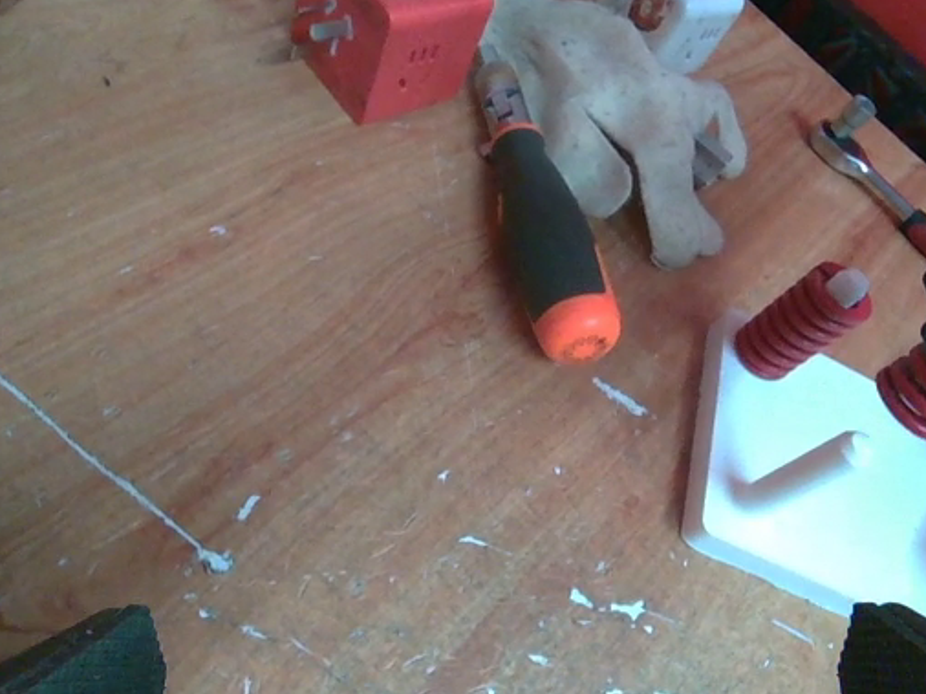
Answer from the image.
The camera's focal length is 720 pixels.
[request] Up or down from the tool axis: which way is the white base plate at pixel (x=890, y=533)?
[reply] down
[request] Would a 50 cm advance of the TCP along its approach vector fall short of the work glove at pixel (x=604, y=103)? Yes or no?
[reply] no
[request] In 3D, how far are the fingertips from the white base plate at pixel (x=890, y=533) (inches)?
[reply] 10.8 in
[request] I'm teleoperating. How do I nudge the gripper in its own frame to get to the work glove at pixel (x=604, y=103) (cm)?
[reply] 5.0 cm right, then 4.7 cm up, then 30.0 cm forward
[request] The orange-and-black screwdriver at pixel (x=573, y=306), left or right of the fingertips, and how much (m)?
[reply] 0.028 m right
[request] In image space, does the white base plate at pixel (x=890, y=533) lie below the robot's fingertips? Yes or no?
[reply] no
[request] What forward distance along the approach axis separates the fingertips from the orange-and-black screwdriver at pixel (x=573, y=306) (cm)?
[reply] 18.8 cm
